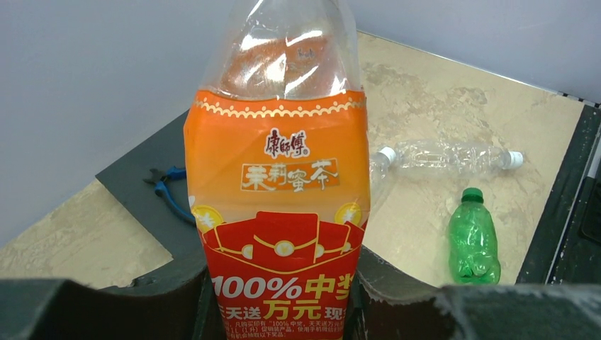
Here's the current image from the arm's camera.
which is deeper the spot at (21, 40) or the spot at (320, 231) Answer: spot at (21, 40)
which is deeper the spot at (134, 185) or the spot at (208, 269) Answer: spot at (134, 185)
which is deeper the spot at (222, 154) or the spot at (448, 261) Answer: spot at (448, 261)
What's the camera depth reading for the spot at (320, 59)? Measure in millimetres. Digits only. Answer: 81
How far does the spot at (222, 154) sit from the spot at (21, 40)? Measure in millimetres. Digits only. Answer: 562
